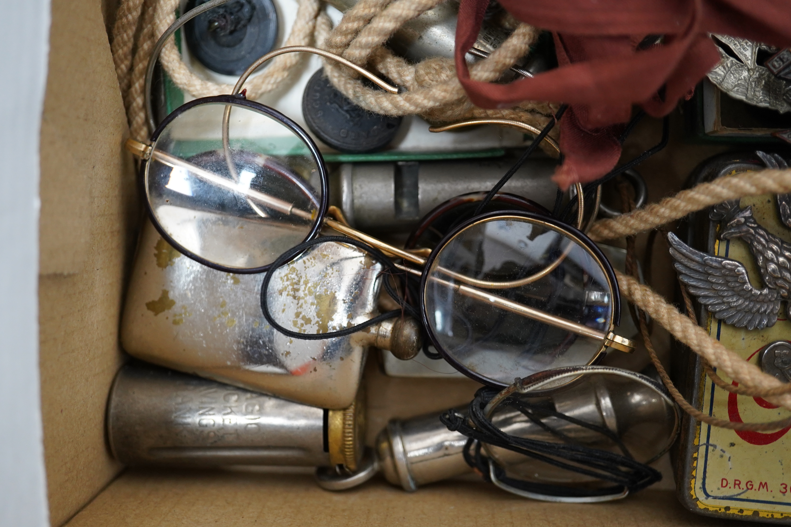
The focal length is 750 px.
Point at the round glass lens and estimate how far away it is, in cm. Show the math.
Position in the image: (595, 409)
Edges: (486, 445), (674, 409)
Size in pixels = sqrt((674 - 486)^2 + (445 - 409)^2) = 191 px
Real size ≈ 4.8 cm
Depth = focal length * real size / size in pixels = 750 * 4.8 / 191 = 18.8 cm
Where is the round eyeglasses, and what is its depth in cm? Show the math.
Position in the image: (463, 280)
Edges: (127, 142), (630, 344)
Size in pixels = sqrt((630 - 127)^2 + (344 - 142)^2) = 542 px
Real size ≈ 12.6 cm
Depth = focal length * real size / size in pixels = 750 * 12.6 / 542 = 17.4 cm
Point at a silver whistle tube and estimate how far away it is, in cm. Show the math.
Position in the image: (577, 401)
Edges: (378, 458), (675, 411)
Size in pixels = sqrt((675 - 378)^2 + (458 - 411)^2) = 301 px
Real size ≈ 7.5 cm
Depth = focal length * real size / size in pixels = 750 * 7.5 / 301 = 18.7 cm
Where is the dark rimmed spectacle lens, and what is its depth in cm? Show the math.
Position in the image: (516, 298)
Edges: (422, 293), (617, 306)
Size in pixels = sqrt((617 - 422)^2 + (306 - 293)^2) = 195 px
Real size ≈ 4.5 cm
Depth = focal length * real size / size in pixels = 750 * 4.5 / 195 = 17.3 cm
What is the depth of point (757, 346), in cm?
17.4
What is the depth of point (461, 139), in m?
0.192
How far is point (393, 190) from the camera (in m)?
0.193
